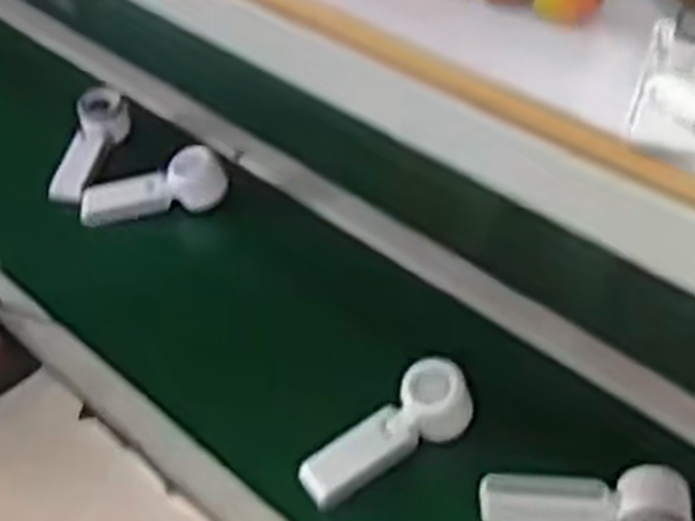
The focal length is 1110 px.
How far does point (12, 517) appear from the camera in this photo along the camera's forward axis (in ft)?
3.242

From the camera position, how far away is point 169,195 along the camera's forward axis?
127.0cm

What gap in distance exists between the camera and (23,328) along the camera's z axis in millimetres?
1125

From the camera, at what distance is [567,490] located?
0.972 metres

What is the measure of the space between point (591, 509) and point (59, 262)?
2.602 feet

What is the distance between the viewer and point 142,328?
147.0cm

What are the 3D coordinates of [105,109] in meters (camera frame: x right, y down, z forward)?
(-0.303, -0.189, 1.372)

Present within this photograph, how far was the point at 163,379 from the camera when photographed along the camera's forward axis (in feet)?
4.579

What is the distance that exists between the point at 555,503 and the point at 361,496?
17.5cm

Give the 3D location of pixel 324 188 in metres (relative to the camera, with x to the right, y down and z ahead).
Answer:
(-0.028, -0.088, 1.329)

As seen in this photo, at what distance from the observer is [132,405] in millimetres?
1074

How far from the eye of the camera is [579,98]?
57.2 cm

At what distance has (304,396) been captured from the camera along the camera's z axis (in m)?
1.357

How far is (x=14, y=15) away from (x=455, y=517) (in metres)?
1.061

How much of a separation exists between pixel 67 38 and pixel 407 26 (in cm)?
116.5

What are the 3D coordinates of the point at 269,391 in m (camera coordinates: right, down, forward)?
(-0.094, 0.156, 1.370)

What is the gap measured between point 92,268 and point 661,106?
3.587 ft
